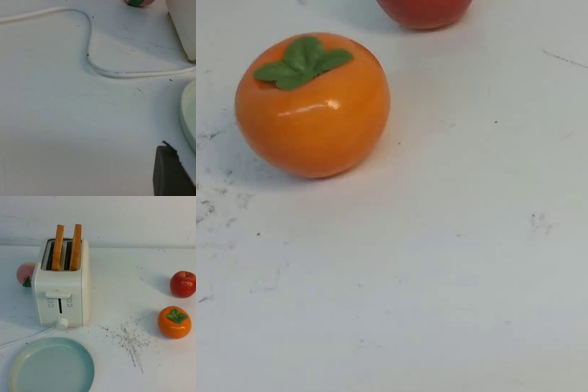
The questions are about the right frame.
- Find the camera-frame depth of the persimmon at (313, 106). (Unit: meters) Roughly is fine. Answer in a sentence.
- Judging by eye, the persimmon at (313, 106) is 0.35 m from the camera.
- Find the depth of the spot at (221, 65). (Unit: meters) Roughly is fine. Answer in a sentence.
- Judging by eye, the spot at (221, 65) is 0.53 m from the camera.
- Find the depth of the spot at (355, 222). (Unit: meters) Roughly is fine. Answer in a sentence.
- Judging by eye, the spot at (355, 222) is 0.36 m from the camera.
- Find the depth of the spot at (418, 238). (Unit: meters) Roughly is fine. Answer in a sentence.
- Judging by eye, the spot at (418, 238) is 0.33 m from the camera.
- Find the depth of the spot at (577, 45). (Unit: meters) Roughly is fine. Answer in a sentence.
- Judging by eye, the spot at (577, 45) is 0.44 m from the camera.
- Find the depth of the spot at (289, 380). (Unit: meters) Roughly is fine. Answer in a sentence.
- Judging by eye, the spot at (289, 380) is 0.29 m from the camera.
